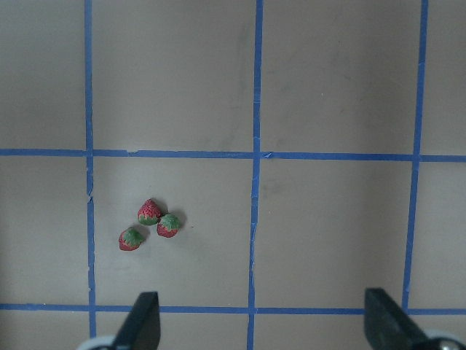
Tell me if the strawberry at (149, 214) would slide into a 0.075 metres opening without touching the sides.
yes
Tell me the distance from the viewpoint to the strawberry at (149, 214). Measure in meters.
0.474 metres
